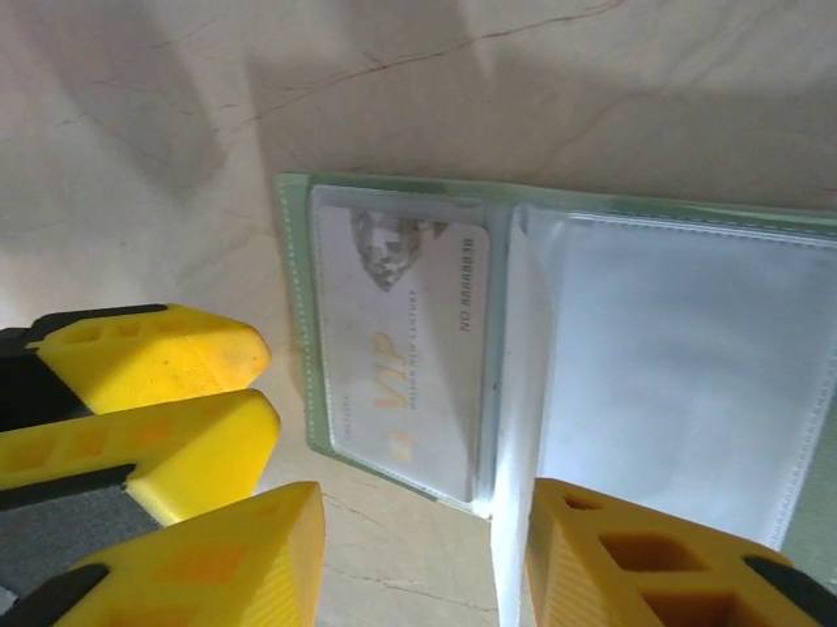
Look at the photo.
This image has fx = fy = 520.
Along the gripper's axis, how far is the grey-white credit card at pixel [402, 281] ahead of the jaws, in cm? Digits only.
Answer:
6.4
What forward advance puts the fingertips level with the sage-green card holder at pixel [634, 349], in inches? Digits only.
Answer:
1.2
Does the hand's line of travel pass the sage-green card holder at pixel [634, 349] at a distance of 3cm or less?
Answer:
No.
